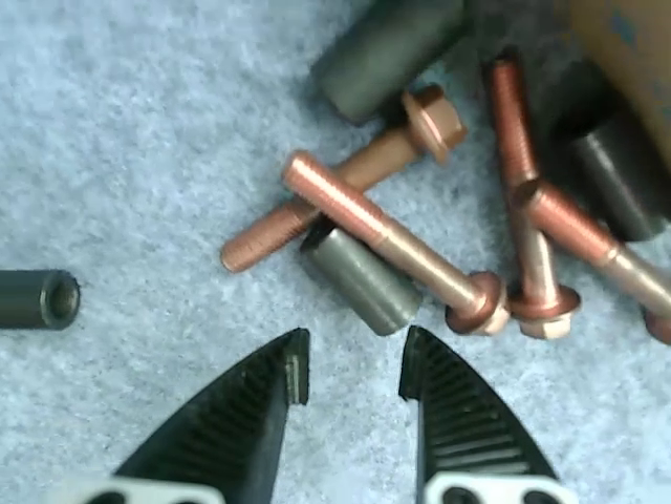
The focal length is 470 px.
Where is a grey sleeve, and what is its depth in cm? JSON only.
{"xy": [363, 279], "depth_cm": 12.3}
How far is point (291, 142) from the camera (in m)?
0.125
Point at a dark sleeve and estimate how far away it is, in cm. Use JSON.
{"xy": [388, 43], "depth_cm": 10.2}
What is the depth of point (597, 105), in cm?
11.9
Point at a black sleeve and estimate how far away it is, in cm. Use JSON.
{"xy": [619, 177], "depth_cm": 11.3}
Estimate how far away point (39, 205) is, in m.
0.133
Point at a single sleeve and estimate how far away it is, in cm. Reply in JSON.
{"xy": [37, 300], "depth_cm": 12.9}
